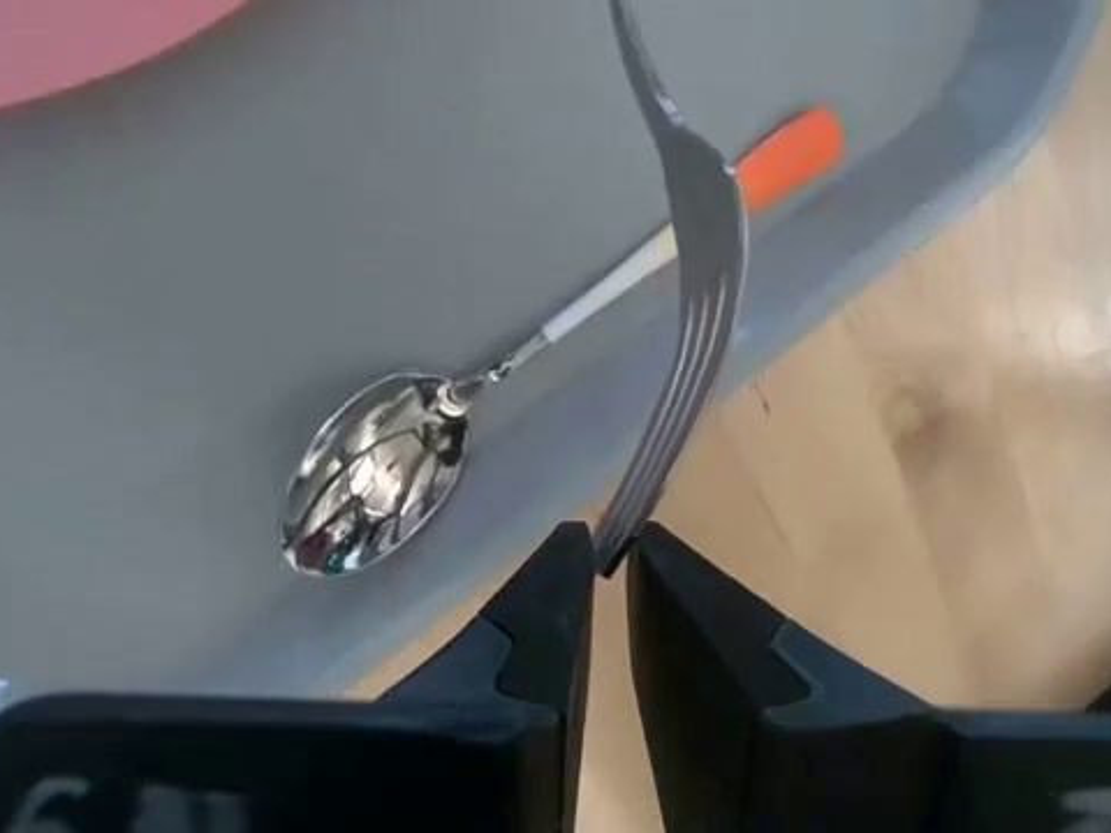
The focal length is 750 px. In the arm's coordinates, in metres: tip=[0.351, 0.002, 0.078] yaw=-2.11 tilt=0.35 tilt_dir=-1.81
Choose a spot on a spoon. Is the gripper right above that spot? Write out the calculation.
Spoon: at (380, 475)
Spot straight below the gripper: (472, 427)
Gap right in the picture ≈ -0.023 m
Gap up in the picture ≈ -0.008 m
Picture right, in the arm's axes = (cos(yaw), sin(yaw)) = (cos(-2.11), sin(-2.11)) = (-0.513, -0.858)
Picture up, in the arm's axes = (-sin(yaw), cos(yaw)) = (0.858, -0.513)
Move = gap right · picture right + gap up · picture up = -0.023 · (-0.513, -0.858) + (-0.008) · (0.858, -0.513) = (0.005, 0.024) m
Goal = tip + move = (0.351, 0.002) + (0.005, 0.024) = (0.356, 0.026) m
Distance to move = √(0.005² + 0.024²) = 0.025 m
Lined up (within 0.02 m)? 0.025 ≥ 0.02, so no
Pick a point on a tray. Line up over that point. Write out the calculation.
Tray: at (68, 348)
Spot straight below the gripper: (472, 427)
Gap right in the picture ≈ -0.083 m
Gap up in the picture ≈ 0.024 m
Picture right, in the arm's axes = (cos(yaw), sin(yaw)) = (cos(-2.11), sin(-2.11)) = (-0.513, -0.858)
Picture up, in the arm's axes = (-sin(yaw), cos(yaw)) = (0.858, -0.513)
Move = gap right · picture right + gap up · picture up = -0.083 · (-0.513, -0.858) + 0.024 · (0.858, -0.513) = (0.063, 0.059) m
Goal = tip + move = (0.351, 0.002) + (0.063, 0.059) = (0.414, 0.061) m
Distance to move = √(0.063² + 0.059²) = 0.086 m
Already lined up (within 0.02 m)? 0.086 ≥ 0.02, so no
